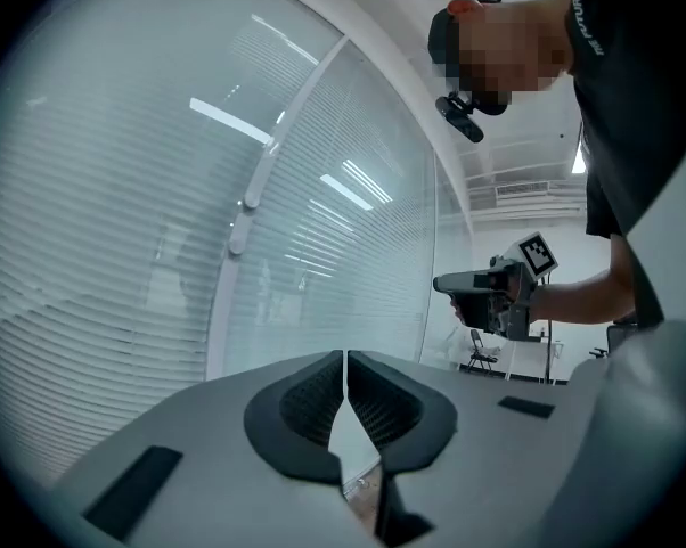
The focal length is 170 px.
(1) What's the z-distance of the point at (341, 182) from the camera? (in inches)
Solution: Roughly 20.3 inches.
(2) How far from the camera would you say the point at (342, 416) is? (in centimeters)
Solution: 55.7 centimeters.
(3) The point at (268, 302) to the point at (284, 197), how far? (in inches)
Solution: Looks like 10.0 inches.
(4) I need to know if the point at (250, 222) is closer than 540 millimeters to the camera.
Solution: yes
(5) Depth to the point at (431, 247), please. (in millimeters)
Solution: Around 1061 millimeters.
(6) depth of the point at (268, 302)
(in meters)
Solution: Roughly 0.375 meters.
